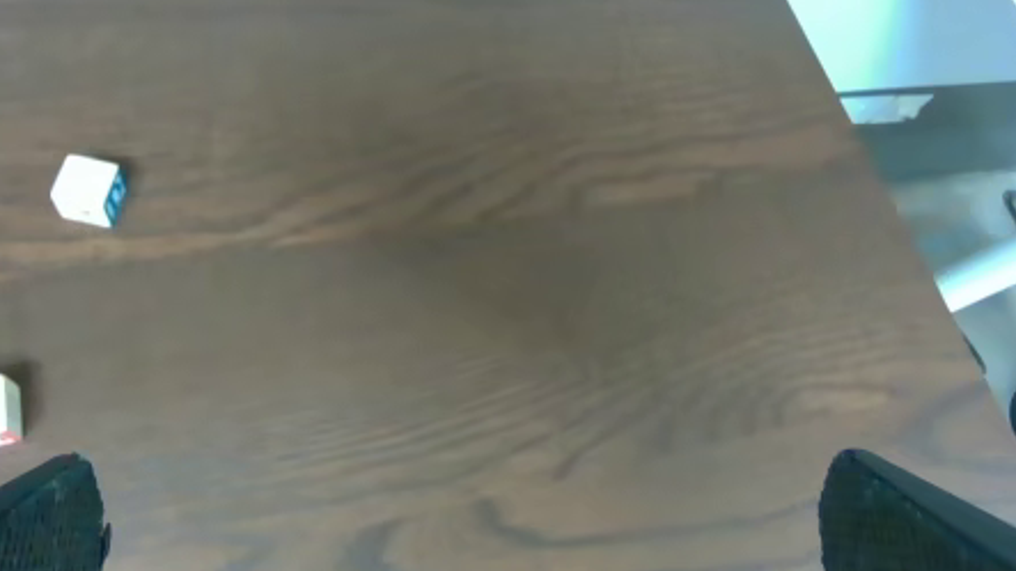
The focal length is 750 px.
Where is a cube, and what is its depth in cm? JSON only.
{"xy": [86, 193], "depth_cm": 44.0}
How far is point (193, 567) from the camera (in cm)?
39.4
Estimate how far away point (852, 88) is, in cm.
129.3
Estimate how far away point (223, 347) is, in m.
0.447
